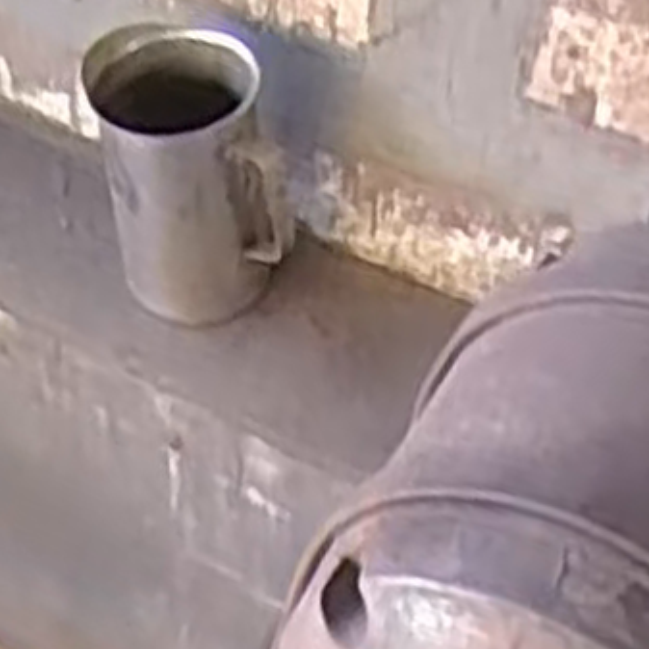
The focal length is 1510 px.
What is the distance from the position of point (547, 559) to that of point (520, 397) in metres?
0.064

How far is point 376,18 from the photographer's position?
110.5 cm

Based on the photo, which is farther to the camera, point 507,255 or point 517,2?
point 507,255

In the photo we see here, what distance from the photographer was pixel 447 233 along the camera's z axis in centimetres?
119.0

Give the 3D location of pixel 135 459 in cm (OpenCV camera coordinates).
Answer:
(-15.7, 11.2, 126.8)

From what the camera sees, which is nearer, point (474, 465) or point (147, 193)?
point (474, 465)

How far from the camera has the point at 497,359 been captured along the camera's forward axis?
48.5cm

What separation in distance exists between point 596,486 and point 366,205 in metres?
0.809

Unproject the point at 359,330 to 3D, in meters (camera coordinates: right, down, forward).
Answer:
(0.027, 0.004, 1.210)

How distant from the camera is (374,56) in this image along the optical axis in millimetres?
1121

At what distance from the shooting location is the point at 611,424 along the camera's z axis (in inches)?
17.29

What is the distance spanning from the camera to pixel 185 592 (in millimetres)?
1329

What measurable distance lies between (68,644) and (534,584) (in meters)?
1.214

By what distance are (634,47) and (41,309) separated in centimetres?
52.3

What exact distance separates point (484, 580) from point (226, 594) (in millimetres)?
910

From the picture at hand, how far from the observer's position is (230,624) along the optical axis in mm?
1305

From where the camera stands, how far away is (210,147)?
1086 mm

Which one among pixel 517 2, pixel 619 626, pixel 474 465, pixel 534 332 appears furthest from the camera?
pixel 517 2

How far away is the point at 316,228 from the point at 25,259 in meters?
0.252

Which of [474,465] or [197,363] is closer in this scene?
[474,465]

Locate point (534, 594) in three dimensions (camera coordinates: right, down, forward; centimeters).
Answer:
(5.3, 6.8, 39.9)

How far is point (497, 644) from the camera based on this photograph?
1.304 ft

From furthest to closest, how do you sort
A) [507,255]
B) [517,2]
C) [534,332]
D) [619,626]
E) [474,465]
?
[507,255] → [517,2] → [534,332] → [474,465] → [619,626]
